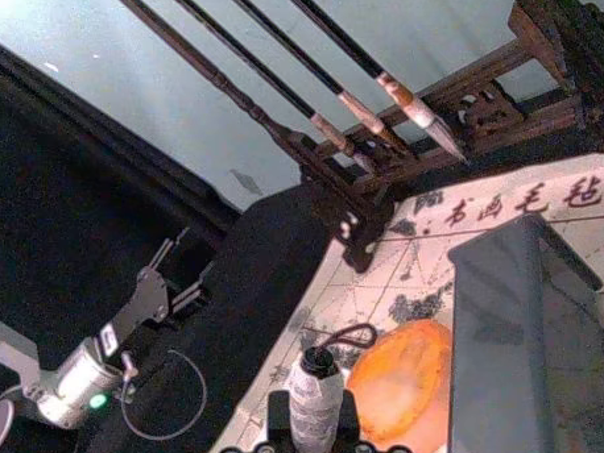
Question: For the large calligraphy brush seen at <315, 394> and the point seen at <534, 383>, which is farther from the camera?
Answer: point seen at <534, 383>

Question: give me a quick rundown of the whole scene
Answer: A calligraphy setup on a light mat with grid lines and Chinese characters, with brushes hanging from a dark carved wooden rack. A round orange object and a dark grey box sit on the mat, and a pale object with a black top is at the bottom by the gripper. Another robot arm with a green light is on the left, against black cloth.

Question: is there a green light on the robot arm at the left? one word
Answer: Yes

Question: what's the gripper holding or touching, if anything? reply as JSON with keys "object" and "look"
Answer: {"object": "unidentified item between the jaws", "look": "pale whitish body with a black top and a dark cord loop near it"}

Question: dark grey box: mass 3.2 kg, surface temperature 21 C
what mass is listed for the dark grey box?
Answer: 3.2 kg

